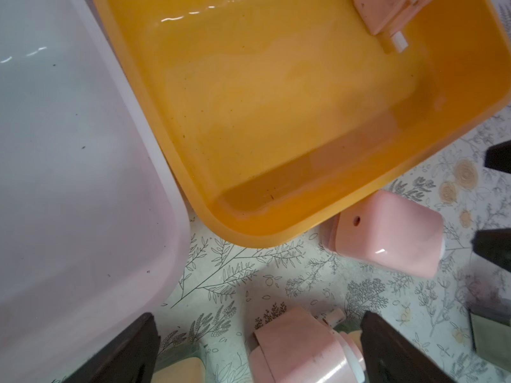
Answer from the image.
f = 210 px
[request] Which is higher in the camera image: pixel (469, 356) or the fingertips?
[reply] the fingertips
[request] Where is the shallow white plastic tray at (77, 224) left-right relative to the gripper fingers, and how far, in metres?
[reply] left: 0.158 metres
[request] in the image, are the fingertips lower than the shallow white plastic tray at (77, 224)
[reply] yes
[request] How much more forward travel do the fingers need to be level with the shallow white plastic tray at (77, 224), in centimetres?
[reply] about 9.2 centimetres
